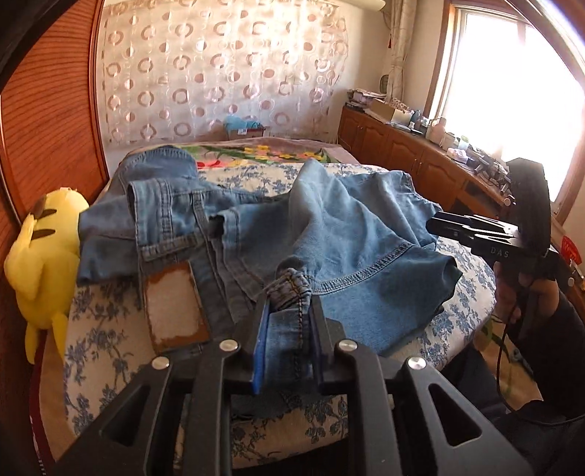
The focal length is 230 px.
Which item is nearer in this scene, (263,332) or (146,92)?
(263,332)

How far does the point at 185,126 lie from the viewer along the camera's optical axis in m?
1.703

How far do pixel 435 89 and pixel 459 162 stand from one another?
0.866 m

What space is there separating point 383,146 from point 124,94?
2.303 metres

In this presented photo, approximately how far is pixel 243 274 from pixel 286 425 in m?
0.133

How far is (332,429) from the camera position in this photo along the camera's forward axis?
0.140 metres

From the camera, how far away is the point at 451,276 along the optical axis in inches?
7.20

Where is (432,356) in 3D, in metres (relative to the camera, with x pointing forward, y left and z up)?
(0.197, -0.160, -0.134)

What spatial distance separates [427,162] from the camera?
1333 mm

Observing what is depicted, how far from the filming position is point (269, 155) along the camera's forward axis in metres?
1.254

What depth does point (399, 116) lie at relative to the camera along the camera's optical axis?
1.566 m

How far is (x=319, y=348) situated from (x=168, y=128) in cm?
218.8

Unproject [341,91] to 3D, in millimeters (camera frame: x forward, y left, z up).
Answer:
(1938, -497, 1501)

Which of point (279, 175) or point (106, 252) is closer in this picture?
point (106, 252)

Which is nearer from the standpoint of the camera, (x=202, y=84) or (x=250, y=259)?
(x=250, y=259)

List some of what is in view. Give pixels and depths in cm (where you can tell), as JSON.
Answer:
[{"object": "bed", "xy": [109, 330], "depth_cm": 16.6}, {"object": "yellow plush toy", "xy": [42, 264]}]

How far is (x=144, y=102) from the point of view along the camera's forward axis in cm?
139.9

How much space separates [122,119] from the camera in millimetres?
1393
